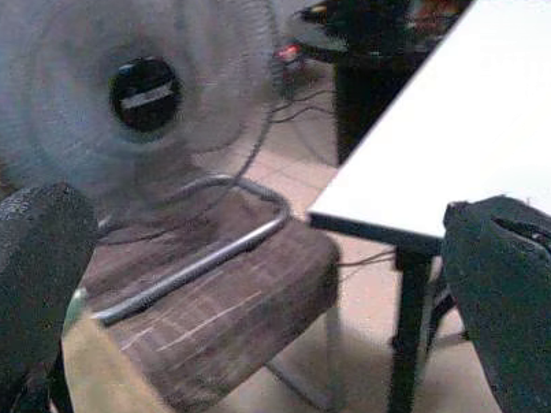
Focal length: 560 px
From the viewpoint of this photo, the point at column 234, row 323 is 29in away.
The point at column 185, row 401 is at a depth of 28in.
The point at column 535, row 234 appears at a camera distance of 3in.
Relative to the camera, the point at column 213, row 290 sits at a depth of 30in.
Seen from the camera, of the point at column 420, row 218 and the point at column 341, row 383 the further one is the point at column 341, row 383.
